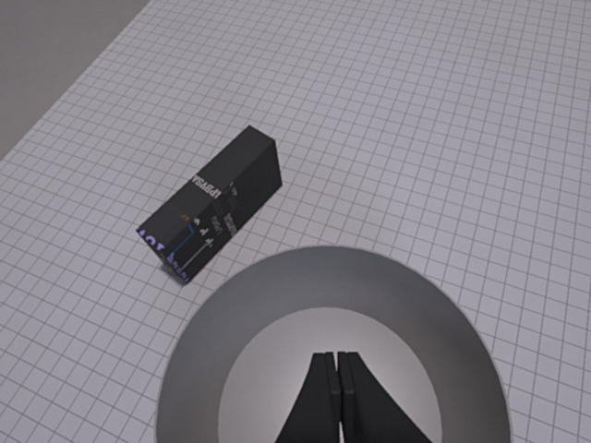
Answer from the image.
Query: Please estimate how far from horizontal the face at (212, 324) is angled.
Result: about 85 degrees
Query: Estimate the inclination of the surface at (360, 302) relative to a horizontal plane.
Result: about 74 degrees
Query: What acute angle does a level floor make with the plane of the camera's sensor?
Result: about 30 degrees
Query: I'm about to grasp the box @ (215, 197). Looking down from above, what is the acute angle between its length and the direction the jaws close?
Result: about 50 degrees
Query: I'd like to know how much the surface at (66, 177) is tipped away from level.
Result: about 0 degrees
